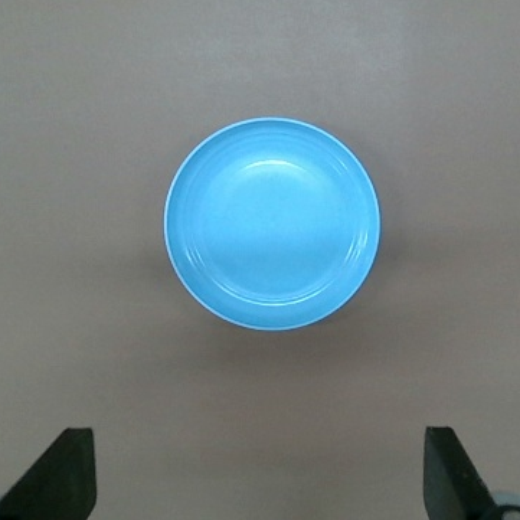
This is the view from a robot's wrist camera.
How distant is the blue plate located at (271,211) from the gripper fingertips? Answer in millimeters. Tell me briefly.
I estimate 370 mm.
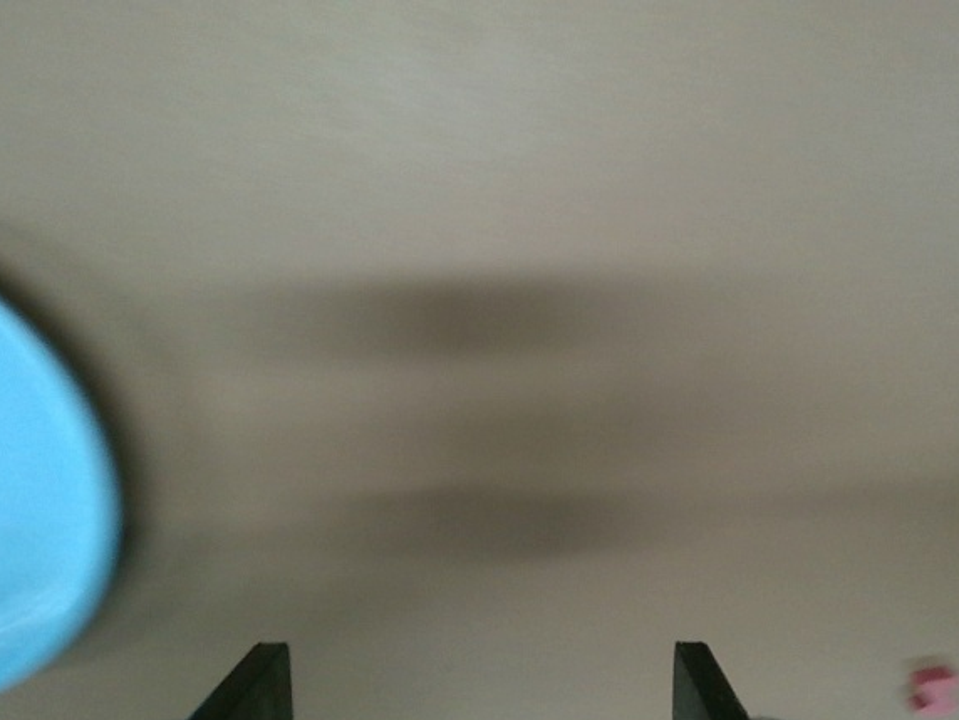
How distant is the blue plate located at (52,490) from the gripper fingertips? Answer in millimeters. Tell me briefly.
I estimate 191 mm.
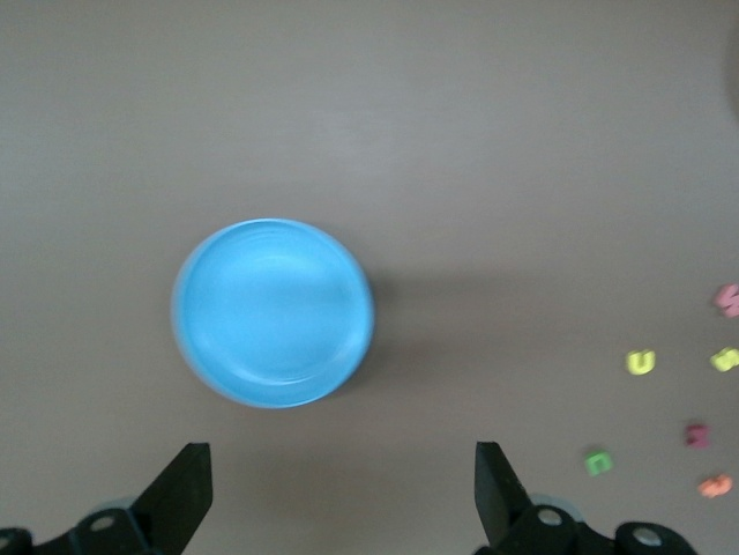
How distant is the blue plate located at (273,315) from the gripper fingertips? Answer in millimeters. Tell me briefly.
I estimate 322 mm.
